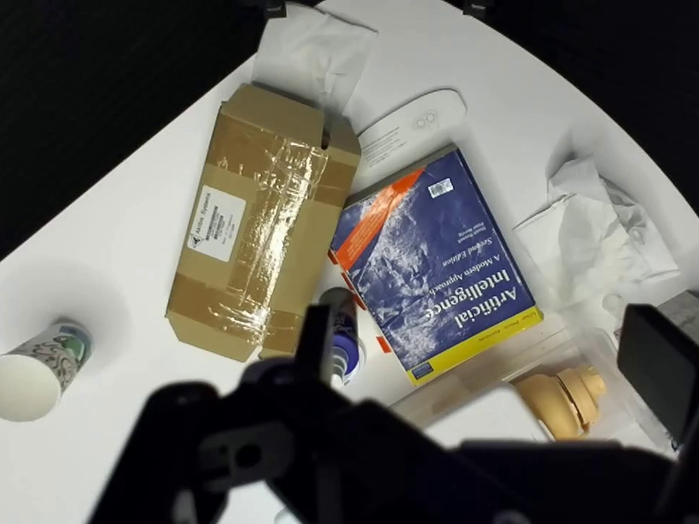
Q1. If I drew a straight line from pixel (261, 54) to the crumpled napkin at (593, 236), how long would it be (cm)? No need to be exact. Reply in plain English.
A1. In the real scene, pixel (261, 54) and the crumpled napkin at (593, 236) are separated by 43 cm, point to point.

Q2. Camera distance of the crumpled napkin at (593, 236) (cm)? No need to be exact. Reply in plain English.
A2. The estimated depth of the crumpled napkin at (593, 236) from the camera is 60 cm.

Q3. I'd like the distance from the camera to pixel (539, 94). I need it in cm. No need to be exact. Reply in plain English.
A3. Relative to the camera, pixel (539, 94) sits at a depth of 60 cm.

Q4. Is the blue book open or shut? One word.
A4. Shut

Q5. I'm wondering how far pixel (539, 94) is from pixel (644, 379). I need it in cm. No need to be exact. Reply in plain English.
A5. The Euclidean distance from pixel (644, 379) to pixel (539, 94) measures 53 cm.

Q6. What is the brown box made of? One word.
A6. Cardboard

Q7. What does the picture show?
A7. A robot gripper's view of a white table holding a taped brown box, a blue book, a patterned cup, crumpled white tissues and a few other items.

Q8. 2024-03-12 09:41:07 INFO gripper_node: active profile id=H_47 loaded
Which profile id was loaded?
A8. The loaded profile id was H_47.

